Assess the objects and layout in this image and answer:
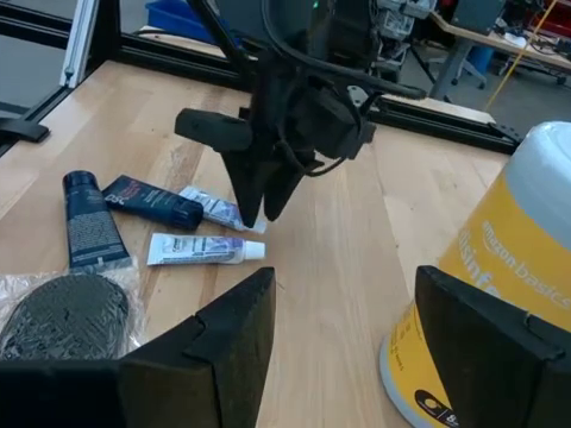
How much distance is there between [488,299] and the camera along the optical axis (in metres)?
0.080

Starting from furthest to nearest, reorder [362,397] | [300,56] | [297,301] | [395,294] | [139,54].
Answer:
1. [139,54]
2. [395,294]
3. [297,301]
4. [362,397]
5. [300,56]

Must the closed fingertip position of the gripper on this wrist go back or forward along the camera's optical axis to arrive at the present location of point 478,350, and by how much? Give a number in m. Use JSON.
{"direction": "back", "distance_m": 0.037}

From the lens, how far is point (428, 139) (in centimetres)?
65.9

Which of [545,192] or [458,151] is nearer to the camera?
[545,192]

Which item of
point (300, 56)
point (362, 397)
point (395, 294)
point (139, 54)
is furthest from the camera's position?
point (139, 54)

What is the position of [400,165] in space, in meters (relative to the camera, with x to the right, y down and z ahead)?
(0.173, -0.072, 0.568)

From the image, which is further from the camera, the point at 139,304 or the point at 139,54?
the point at 139,54

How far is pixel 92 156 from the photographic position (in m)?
0.430

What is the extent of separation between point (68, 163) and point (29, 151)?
0.041m

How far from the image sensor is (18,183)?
1.235ft

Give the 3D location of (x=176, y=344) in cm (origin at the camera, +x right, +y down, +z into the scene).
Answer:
(-1.8, 2.1, 6.4)

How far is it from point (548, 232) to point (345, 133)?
166 millimetres

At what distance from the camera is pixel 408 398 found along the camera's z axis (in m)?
0.269

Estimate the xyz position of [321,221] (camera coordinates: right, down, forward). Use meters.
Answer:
(0.042, 0.009, 0.432)

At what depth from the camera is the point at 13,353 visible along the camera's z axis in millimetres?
253

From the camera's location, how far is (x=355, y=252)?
15.97 inches

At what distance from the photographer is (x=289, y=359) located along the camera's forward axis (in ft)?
0.984

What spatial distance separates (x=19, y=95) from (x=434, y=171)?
2098 mm

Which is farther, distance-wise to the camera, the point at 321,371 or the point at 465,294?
the point at 321,371

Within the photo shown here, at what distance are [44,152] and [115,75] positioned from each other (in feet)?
0.693

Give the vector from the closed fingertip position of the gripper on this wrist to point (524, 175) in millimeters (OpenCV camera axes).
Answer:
(102, -38, 75)

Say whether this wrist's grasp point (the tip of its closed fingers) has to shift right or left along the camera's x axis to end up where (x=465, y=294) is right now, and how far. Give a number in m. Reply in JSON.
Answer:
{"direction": "right", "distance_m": 0.023}

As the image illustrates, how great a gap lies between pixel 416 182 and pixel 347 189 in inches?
4.72

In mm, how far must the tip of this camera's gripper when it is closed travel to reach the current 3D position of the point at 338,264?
285

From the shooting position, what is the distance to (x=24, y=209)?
354 mm

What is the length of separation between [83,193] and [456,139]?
593mm
